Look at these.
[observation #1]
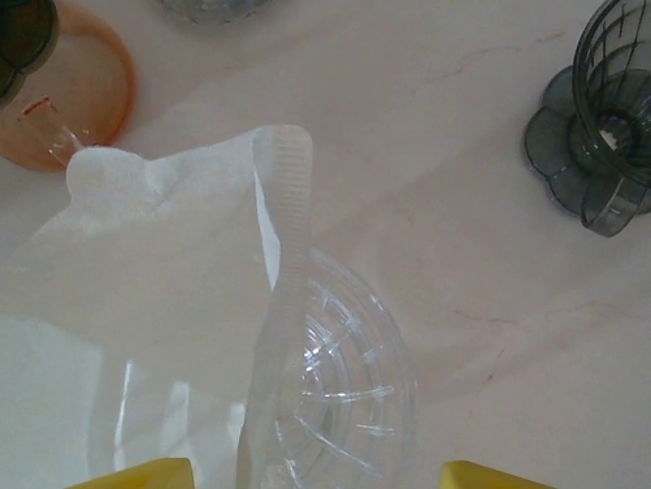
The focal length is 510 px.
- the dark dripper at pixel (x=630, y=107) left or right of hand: Right
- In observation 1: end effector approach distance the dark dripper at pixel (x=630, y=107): 239 mm
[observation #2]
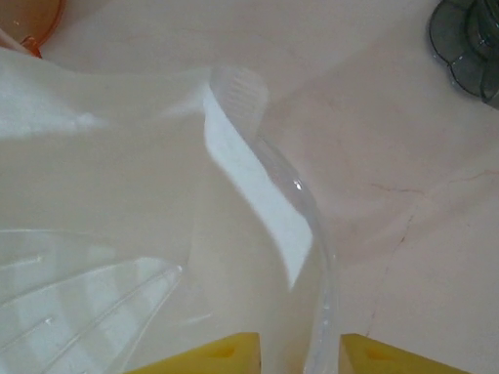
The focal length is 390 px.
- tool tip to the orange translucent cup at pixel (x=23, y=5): 294 mm
